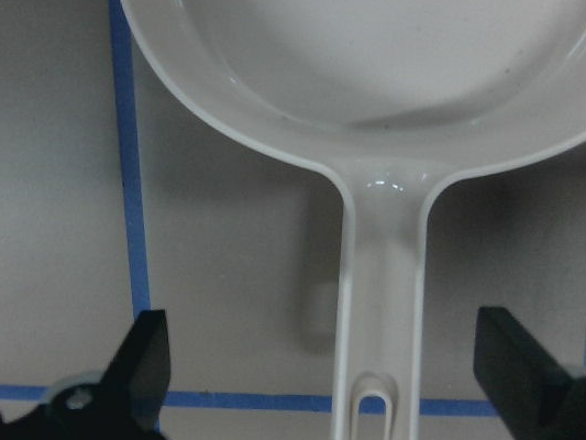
(1) What is the direct line distance between pixel (173, 103) and pixel (495, 4), in centimetres? Round it.
Solution: 16
(2) What is the direct line distance between pixel (162, 94) and pixel (467, 123), in centimetres? Round it.
Solution: 15
(3) What is the direct line distance between pixel (165, 139) and pixel (477, 55), in centimetres? Round it.
Solution: 15
